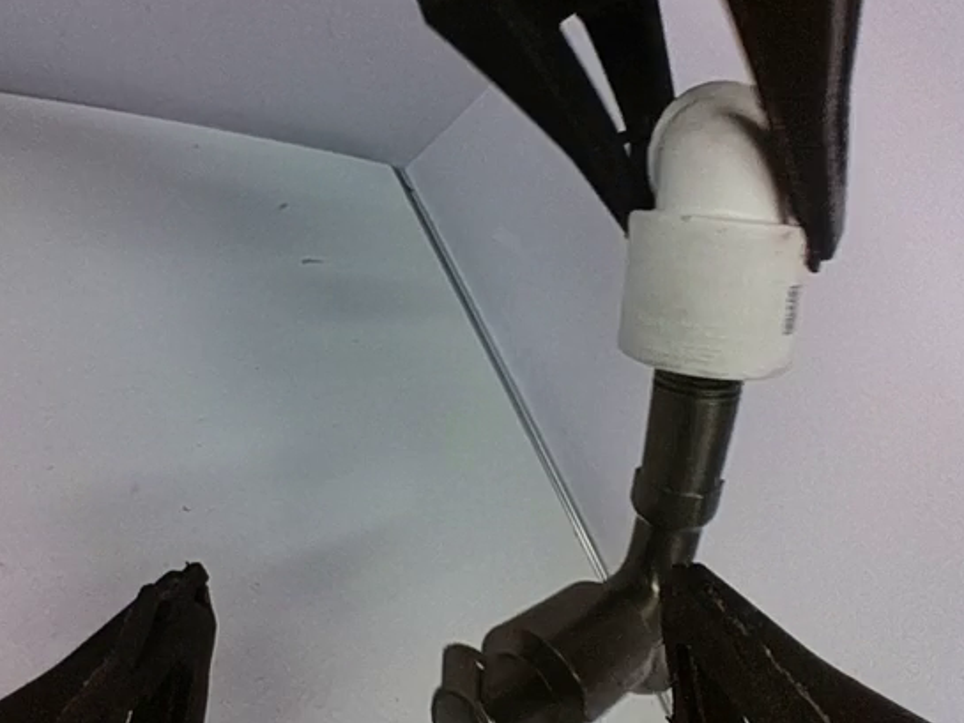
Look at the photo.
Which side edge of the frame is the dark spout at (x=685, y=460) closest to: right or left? right
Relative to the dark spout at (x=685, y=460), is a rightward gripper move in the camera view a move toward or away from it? toward
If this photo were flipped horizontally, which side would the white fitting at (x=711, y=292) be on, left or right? left
